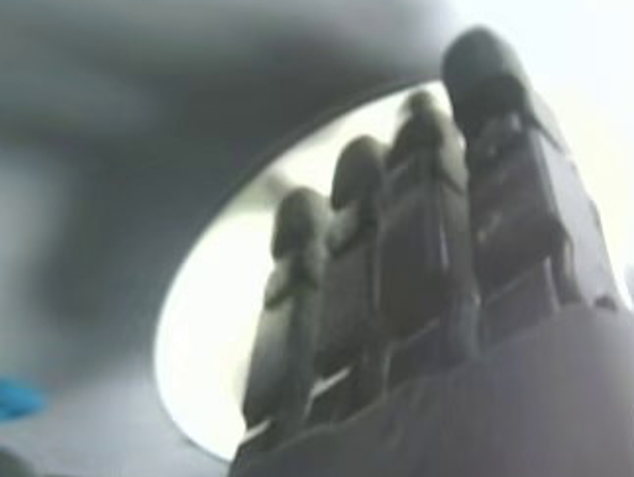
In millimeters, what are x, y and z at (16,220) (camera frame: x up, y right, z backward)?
(5, -87, -187)

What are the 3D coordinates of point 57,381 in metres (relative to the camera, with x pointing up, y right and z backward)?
(-0.070, -0.128, -0.309)

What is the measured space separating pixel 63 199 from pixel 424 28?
109mm

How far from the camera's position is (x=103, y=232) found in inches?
8.17

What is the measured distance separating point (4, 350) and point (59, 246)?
82mm

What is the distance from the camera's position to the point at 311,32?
0.530 feet

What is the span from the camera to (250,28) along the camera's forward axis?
153 mm

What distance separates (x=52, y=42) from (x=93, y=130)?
30 millimetres

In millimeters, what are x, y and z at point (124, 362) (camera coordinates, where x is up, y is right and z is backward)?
(-62, -96, -315)

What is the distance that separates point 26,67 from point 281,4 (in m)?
0.06

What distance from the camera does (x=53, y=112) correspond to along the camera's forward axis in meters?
0.15

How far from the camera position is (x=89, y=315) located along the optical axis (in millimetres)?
255

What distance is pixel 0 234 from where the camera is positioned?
7.51 inches

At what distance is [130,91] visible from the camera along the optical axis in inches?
6.24

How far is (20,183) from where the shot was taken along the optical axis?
0.17m

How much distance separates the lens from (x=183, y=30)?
0.15 metres
